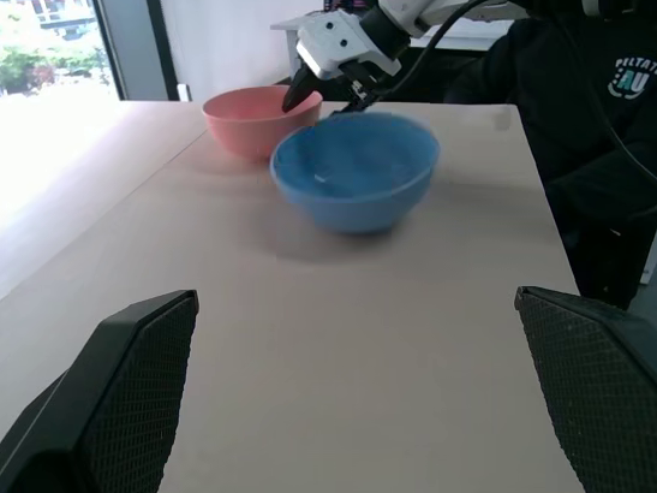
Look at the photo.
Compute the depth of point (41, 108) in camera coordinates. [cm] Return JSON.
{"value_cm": 72.2}
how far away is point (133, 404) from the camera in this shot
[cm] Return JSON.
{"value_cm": 6.8}
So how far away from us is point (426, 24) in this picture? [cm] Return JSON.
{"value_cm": 38.3}
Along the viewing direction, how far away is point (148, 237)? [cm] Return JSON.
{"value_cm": 38.3}
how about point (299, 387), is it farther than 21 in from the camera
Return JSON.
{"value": false}
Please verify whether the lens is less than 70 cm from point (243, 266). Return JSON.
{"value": true}
